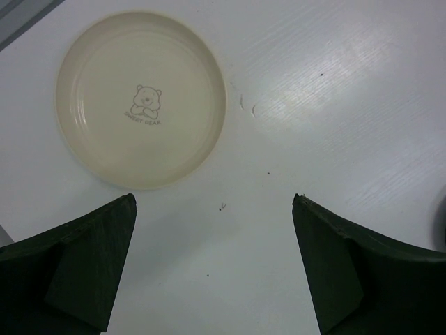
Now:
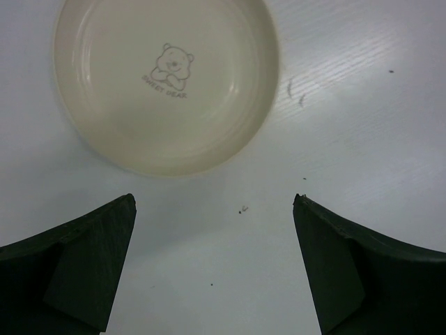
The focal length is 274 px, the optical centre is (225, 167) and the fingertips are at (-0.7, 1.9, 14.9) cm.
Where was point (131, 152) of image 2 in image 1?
[124, 173]
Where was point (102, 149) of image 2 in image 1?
[101, 174]
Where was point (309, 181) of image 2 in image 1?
[273, 175]
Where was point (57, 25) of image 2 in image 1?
[56, 87]
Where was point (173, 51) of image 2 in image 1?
[145, 90]
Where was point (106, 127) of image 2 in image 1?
[102, 156]
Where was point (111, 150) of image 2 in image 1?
[108, 173]
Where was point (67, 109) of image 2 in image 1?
[70, 147]
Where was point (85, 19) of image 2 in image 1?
[76, 79]
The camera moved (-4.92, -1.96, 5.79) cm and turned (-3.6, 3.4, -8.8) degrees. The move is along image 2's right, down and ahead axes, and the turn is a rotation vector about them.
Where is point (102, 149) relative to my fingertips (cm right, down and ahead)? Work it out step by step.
Same point in image 1: (101, 174)
Lens distortion: small
With the camera's turn undone = (101, 174) rotated by (3.6, -3.4, 8.8) degrees = (82, 136)
Parallax in x = 82 - 102 = -20 px
Pixels from centre = 82 - 225 = -143 px
Depth = (focal length * move right - pixels from centre * move ahead) / parallax = (274 * (-4.92) - (-143) * 5.79) / (-20) = (-1348.08 - (-827.97)) / (-20) = -520.11 / (-20) = 26.0 cm
Right of the camera ~ -11.9 cm
Down from the camera ~ -1.7 cm
From the fingertips = (right, down, depth) - fingertips = (-11.9, -1.7, 26.0) - (-0.7, 1.9, 14.9) = (-11.2, -3.6, 11.1) cm
Is that point where the fingertips would close? no
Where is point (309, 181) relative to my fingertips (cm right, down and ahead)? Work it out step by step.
Same point in image 1: (273, 175)
Lens distortion: small
With the camera's turn undone = (273, 175) rotated by (3.6, -3.4, 8.8) degrees = (256, 164)
Parallax in x = 256 - 309 = -53 px
Pixels from centre = 256 - 225 = 31 px
Depth = (focal length * move right - pixels from centre * move ahead) / parallax = (274 * (-4.92) - 31 * 5.79) / (-53) = (-1348.08 - 179.49) / (-53) = -1527.57 / (-53) = 28.8 cm
Right of the camera = (x - centre x) * depth / focal length = (309 - 225) * 28.8 / 274 = 8.8 cm
Down from the camera = (y - centre y) * depth / focal length = (181 - 167) * 28.8 / 274 = 1.5 cm
From the fingertips = (right, down, depth) - fingertips = (8.8, 1.5, 28.8) - (-0.7, 1.9, 14.9) = (9.5, -0.4, 13.9) cm
Is that point where the fingertips would close? no
